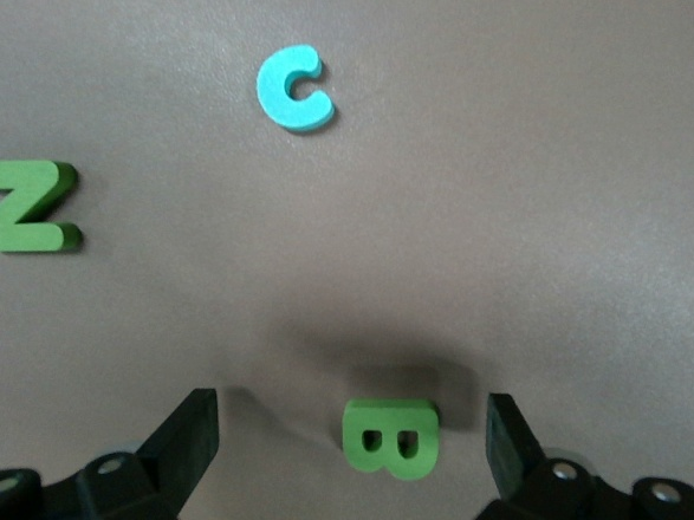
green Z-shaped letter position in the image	36,206
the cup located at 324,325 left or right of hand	Not in the image
